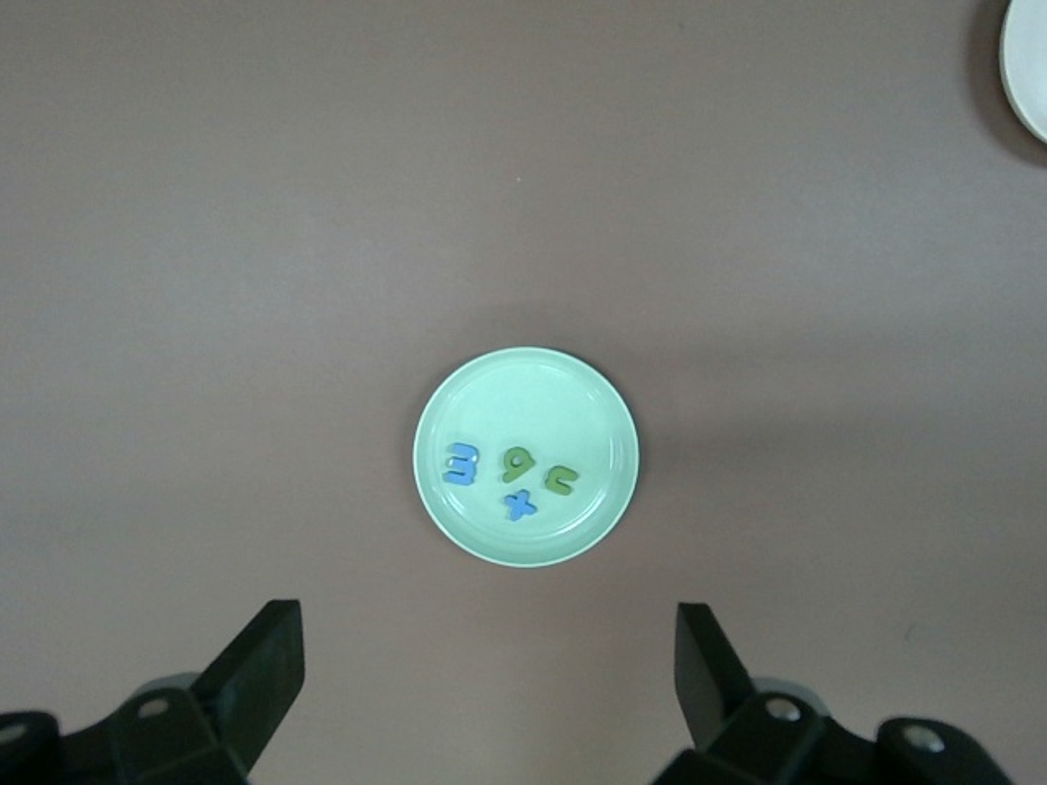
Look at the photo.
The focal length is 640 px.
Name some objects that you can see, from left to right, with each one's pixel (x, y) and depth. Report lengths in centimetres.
- blue letter: [462, 463]; 58.1 cm
- green letter: [517, 460]; 58.3 cm
- blue plus sign: [519, 506]; 58.8 cm
- mint green plate: [525, 457]; 58.1 cm
- green letter: [558, 479]; 58.4 cm

